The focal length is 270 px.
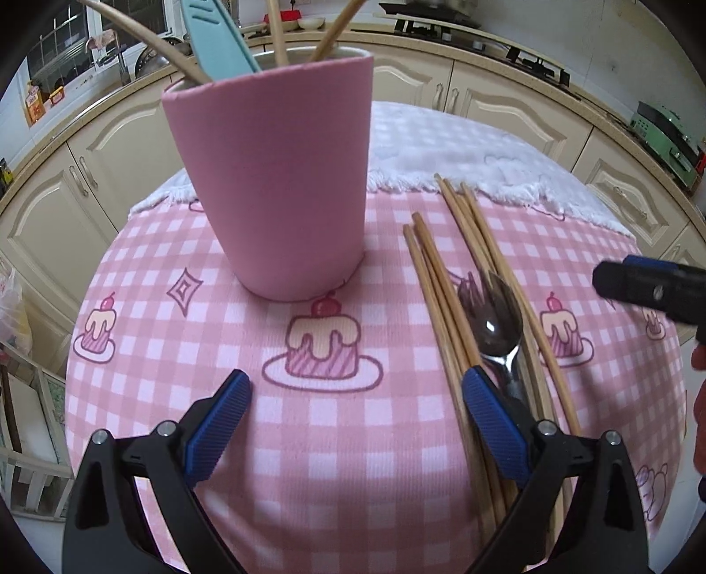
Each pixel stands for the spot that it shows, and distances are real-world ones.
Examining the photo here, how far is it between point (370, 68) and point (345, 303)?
10.8 cm

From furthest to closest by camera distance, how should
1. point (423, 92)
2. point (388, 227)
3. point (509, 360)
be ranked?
point (423, 92) > point (388, 227) > point (509, 360)

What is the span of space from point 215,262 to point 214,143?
10.2 cm

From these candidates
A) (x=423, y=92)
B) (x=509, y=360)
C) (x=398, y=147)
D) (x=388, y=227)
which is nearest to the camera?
(x=509, y=360)

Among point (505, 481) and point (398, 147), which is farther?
point (398, 147)

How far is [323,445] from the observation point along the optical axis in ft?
0.34

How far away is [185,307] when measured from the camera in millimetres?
133

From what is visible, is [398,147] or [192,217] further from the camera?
[398,147]

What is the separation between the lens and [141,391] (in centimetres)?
10.5

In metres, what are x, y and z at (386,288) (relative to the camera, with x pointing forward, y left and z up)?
(0.145, -0.016, 0.003)

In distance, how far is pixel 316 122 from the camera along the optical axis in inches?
2.63

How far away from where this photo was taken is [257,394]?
0.11m

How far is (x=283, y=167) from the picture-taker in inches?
2.95

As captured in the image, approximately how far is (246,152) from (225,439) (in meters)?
0.10

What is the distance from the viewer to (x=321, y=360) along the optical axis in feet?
0.40

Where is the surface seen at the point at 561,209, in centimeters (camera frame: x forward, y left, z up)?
(19.5, -19.6, 8.2)

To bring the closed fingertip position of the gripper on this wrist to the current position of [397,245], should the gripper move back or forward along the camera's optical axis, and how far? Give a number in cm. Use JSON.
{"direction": "forward", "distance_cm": 3.2}

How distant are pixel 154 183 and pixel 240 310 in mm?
1058

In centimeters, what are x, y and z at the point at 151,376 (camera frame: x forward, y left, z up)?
(11.0, 11.0, -4.3)

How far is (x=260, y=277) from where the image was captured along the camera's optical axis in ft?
0.41

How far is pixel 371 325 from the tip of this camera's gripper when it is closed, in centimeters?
2.2

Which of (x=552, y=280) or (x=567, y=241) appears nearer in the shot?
(x=552, y=280)

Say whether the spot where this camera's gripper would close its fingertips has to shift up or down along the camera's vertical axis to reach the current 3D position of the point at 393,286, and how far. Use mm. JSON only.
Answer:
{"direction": "up", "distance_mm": 40}

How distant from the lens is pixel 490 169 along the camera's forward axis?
21.6cm

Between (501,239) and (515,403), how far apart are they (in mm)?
128

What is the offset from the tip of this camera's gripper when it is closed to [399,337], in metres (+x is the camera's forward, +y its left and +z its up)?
(0.000, -0.021, 0.014)

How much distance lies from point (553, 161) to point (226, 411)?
1.393 feet
